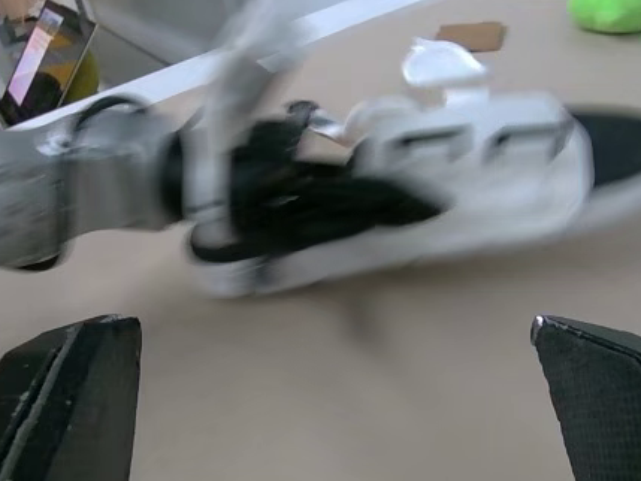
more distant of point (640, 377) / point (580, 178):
Point (580, 178)
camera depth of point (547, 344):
4 inches
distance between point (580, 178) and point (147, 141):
8 inches
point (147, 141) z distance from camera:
11 inches
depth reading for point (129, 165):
11 inches
